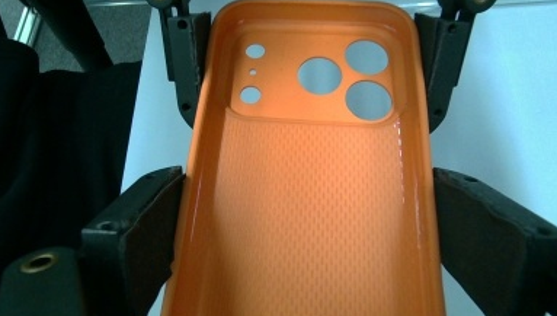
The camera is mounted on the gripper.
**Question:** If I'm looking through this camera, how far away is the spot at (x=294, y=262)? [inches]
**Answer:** The spot at (x=294, y=262) sits about 3.6 inches away.

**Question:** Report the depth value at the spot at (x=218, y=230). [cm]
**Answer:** That's 9.3 centimeters.

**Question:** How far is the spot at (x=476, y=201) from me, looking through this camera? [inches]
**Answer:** Approximately 2.7 inches.

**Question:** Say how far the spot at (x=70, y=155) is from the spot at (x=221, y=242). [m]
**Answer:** 0.257 meters or so.

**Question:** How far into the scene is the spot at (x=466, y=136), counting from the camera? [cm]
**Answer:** About 22.4 centimeters from the camera.

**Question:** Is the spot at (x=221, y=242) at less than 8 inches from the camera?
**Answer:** Yes

